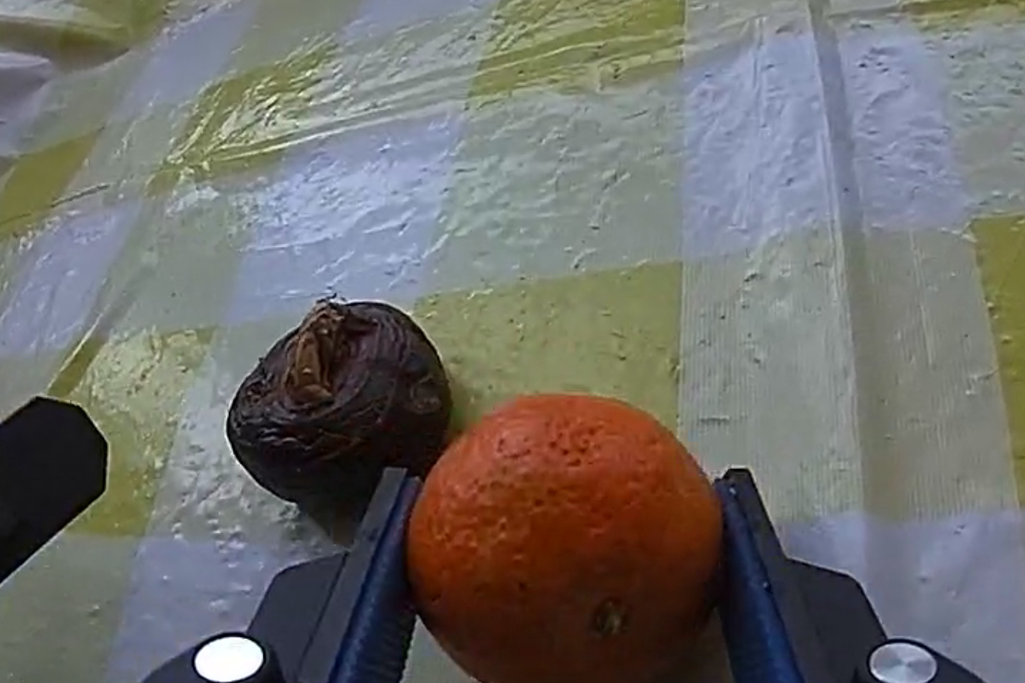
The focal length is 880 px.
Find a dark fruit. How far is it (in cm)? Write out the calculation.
Position in the image: (350, 400)
Edges: (268, 490), (424, 334)
Apparent size = √((424 - 268)² + (490 - 334)²) = 221 px
Real size ≈ 4.0 cm
Distance from the camera = focal length · real size / apparent size = 880 · 4.0 / 221 = 15.9 cm
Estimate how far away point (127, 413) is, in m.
0.196
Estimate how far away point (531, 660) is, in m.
0.098
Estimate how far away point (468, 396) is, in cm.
16.4
